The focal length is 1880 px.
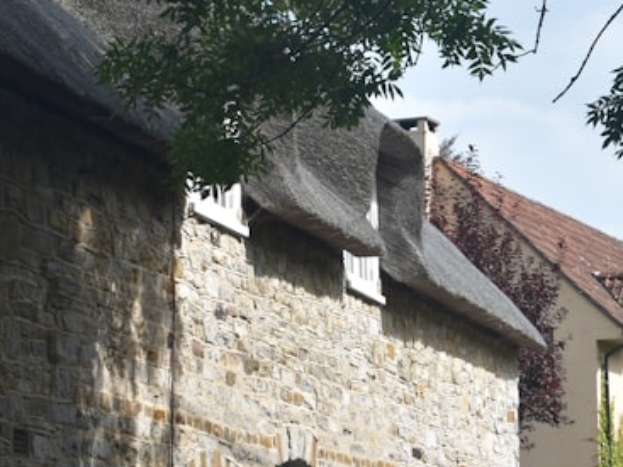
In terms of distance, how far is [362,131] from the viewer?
17.4 meters

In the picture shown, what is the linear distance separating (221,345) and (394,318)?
14.6ft

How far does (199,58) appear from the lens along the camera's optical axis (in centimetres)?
1154

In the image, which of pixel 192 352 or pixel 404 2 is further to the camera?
pixel 192 352

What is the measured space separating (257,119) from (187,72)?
2.15 ft

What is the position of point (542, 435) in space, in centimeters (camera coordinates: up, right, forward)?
(-393, 449, 3621)

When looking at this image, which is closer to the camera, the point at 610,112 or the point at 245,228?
the point at 610,112

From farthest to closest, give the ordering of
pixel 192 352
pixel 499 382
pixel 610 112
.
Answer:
1. pixel 499 382
2. pixel 192 352
3. pixel 610 112

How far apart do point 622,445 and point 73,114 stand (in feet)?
85.7

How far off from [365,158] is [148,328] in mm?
4657

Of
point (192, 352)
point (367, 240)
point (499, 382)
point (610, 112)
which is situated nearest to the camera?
point (610, 112)

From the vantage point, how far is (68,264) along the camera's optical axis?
471 inches

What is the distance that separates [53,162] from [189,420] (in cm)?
246

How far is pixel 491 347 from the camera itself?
21.7m

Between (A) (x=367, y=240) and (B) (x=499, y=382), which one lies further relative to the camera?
(B) (x=499, y=382)

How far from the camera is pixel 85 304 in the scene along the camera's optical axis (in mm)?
12111

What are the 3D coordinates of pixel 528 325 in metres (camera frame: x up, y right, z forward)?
(-1.08, 2.57, 22.12)

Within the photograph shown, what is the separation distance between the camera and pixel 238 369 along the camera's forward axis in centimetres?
1437

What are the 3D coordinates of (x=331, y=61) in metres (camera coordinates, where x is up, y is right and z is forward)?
(1.02, 0.12, 11.34)

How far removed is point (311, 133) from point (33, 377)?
5801 mm

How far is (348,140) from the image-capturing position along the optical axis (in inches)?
673

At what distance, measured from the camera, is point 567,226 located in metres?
43.6

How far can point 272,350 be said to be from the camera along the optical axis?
15076 millimetres
